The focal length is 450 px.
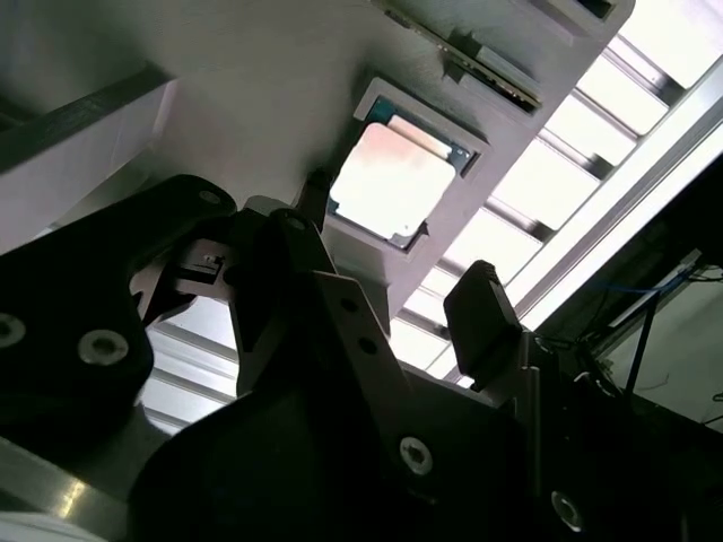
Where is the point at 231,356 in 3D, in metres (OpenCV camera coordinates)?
(-0.078, 0.054, 0.269)

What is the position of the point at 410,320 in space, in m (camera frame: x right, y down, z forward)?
(0.029, 0.030, 0.257)

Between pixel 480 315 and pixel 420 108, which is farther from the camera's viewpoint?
pixel 420 108

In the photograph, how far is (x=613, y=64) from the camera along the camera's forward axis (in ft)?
0.597

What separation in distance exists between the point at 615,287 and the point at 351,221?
4.099ft

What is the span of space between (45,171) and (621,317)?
1.140m

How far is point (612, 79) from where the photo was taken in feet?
0.608

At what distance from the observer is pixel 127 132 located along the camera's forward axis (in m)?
0.156

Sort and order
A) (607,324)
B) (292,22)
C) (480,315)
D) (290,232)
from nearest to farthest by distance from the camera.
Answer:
(290,232), (480,315), (292,22), (607,324)

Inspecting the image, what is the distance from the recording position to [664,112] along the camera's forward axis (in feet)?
0.633

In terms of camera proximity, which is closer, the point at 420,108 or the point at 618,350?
the point at 420,108

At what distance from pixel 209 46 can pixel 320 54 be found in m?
0.043

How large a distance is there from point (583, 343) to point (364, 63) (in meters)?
1.255

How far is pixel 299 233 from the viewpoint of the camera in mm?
112

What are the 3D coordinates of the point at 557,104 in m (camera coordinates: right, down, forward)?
(0.082, -0.067, 0.183)

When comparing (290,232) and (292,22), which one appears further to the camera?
(292,22)

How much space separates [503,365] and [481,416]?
0.037m

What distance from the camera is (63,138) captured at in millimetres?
115

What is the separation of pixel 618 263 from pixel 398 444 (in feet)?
4.383

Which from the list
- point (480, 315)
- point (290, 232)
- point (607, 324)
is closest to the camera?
point (290, 232)

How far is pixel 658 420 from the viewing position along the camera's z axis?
143.3 cm

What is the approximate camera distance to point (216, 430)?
6.3cm

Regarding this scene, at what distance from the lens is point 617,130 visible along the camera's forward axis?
0.647ft
